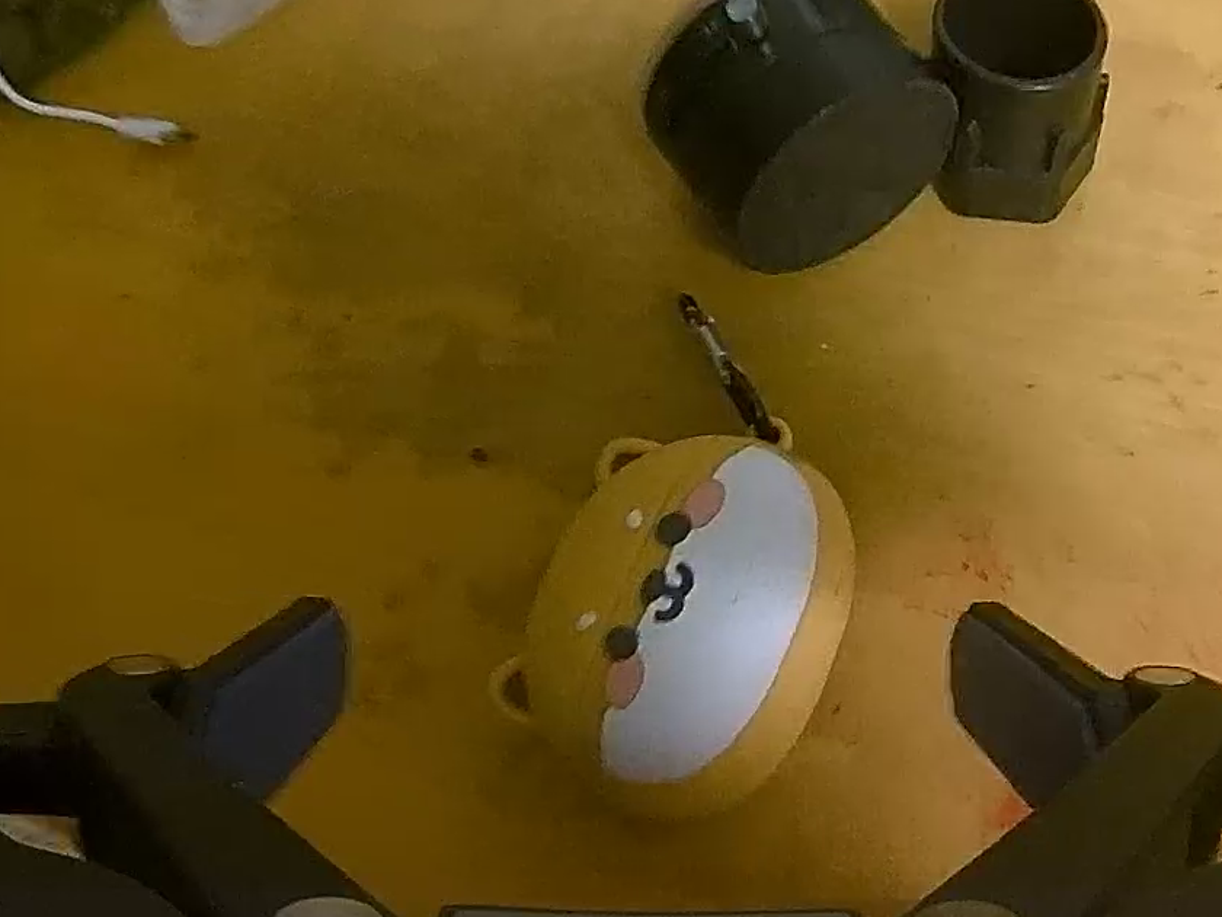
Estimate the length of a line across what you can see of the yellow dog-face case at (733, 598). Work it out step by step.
Real size ≈ 5.1 cm
Edges: (575, 519), (837, 650)
Size in pixels = sqrt((837 - 575)^2 + (650 - 519)^2) = 293 px
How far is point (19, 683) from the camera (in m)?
0.236
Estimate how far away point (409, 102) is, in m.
0.295
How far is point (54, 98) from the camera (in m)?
0.325
